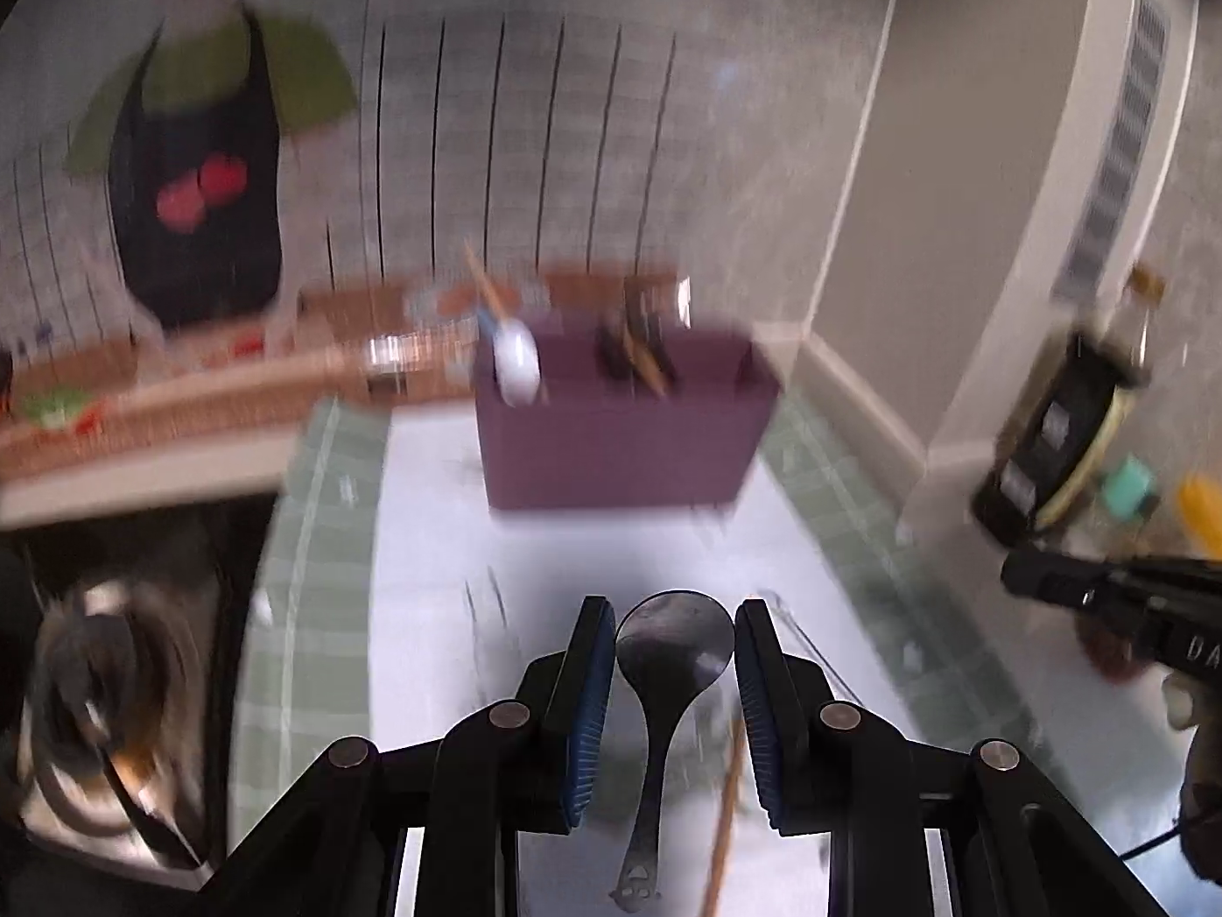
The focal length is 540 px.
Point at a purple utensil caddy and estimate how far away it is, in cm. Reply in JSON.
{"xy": [599, 442], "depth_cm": 31.8}
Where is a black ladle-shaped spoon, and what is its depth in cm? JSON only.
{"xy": [677, 639], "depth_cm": 12.6}
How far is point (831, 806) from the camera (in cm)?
6.6
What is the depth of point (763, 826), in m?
0.223
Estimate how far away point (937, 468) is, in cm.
38.7
